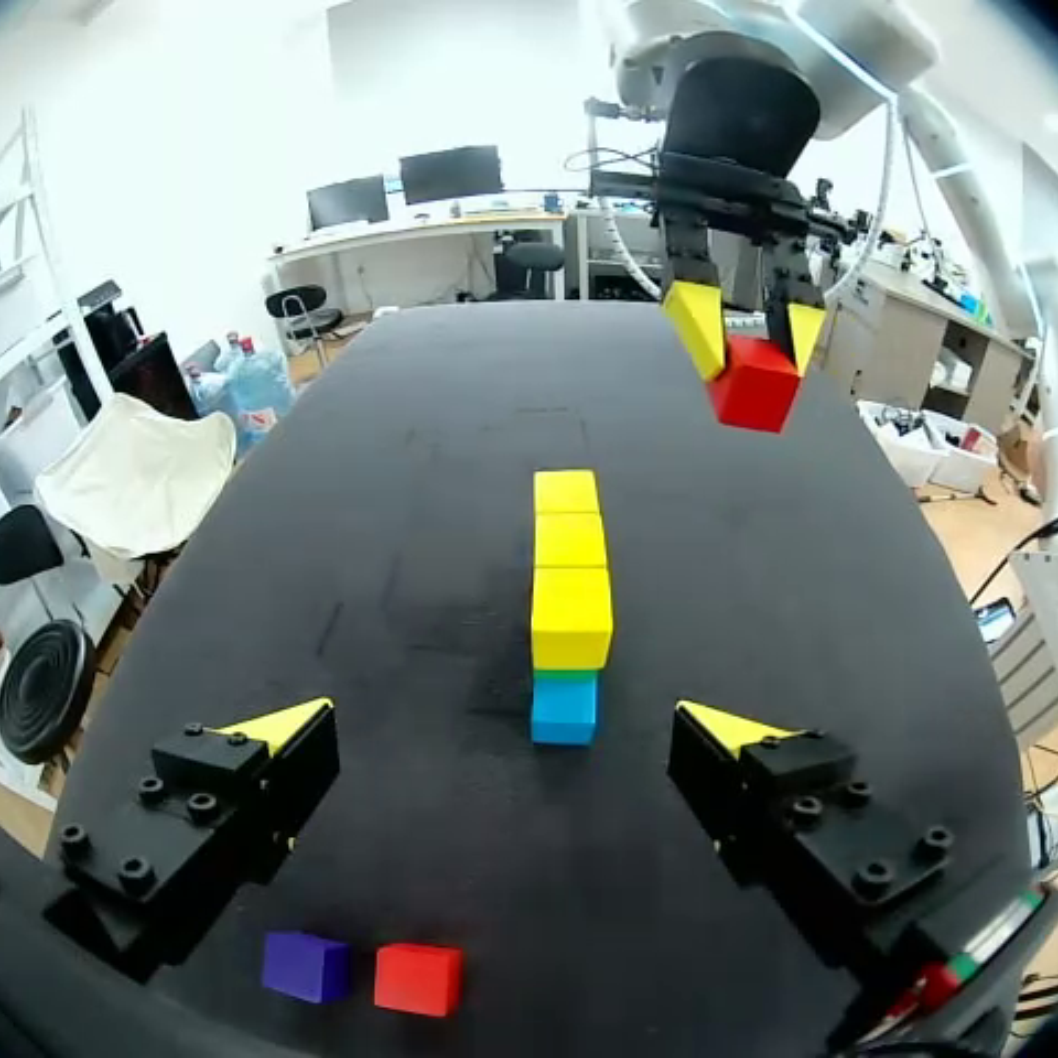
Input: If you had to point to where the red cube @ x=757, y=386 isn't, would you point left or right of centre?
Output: left
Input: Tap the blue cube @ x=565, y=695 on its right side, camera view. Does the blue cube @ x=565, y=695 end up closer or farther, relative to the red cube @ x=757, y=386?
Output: farther
